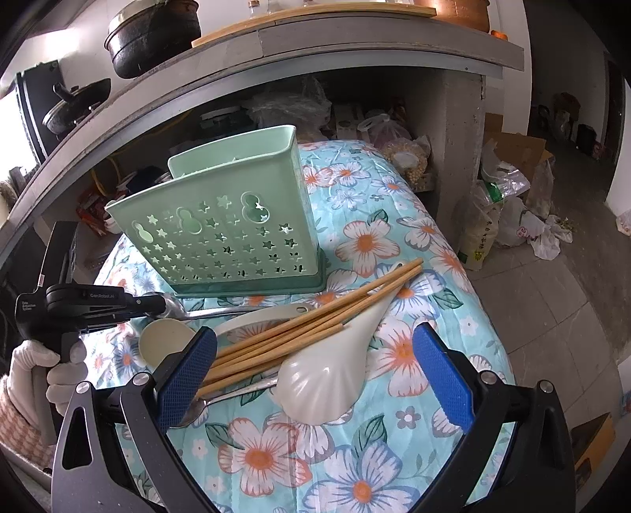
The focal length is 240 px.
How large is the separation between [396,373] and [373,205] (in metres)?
0.20

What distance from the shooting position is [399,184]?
1.059 ft

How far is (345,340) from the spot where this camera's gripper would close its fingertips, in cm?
6.0

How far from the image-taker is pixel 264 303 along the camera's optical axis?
0.23 m

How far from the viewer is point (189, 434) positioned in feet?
0.48

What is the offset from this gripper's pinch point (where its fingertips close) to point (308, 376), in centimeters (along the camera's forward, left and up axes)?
(3.6, 0.4, -5.0)

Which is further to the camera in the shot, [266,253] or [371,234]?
[371,234]

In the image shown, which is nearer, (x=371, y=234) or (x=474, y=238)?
(x=371, y=234)

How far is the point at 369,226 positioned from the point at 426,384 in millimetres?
171

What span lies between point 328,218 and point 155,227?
190 millimetres

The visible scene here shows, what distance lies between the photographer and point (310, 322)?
0.20m

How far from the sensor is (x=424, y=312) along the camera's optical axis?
18.7 cm

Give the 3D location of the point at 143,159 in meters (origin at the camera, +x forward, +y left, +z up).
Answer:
(0.883, 0.815, 0.485)

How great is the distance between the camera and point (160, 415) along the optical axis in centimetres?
5.3

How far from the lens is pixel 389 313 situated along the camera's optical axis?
0.20 meters

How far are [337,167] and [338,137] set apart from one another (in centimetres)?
36.6

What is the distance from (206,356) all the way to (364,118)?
2.645ft

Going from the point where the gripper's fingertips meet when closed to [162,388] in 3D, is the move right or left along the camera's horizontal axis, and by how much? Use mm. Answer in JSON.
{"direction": "left", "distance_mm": 51}

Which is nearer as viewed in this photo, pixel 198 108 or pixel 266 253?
pixel 266 253

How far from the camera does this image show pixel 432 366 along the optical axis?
86mm

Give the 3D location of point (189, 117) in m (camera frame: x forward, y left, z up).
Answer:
(0.718, 0.467, 0.543)

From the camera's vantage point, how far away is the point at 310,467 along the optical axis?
0.398 feet

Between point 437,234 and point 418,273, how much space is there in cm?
7.6

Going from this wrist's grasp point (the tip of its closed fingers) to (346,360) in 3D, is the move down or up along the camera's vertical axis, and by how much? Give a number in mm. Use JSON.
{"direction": "down", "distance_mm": 38}

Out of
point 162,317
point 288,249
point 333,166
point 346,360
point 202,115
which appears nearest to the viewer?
point 346,360

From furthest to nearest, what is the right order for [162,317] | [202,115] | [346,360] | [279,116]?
[202,115], [279,116], [162,317], [346,360]

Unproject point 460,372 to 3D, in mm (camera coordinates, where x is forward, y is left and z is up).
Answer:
(68, -53, -40)
